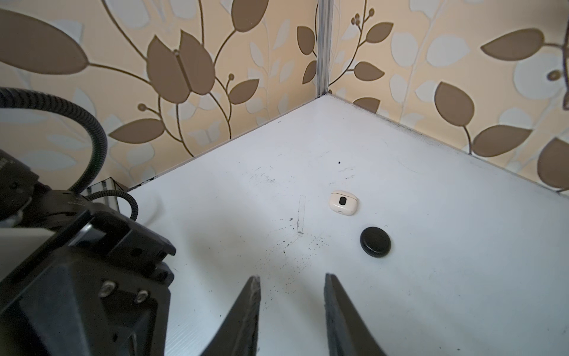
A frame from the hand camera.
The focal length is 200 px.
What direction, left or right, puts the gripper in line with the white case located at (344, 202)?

Right.

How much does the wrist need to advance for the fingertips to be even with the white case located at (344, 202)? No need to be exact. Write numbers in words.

Ten inches.

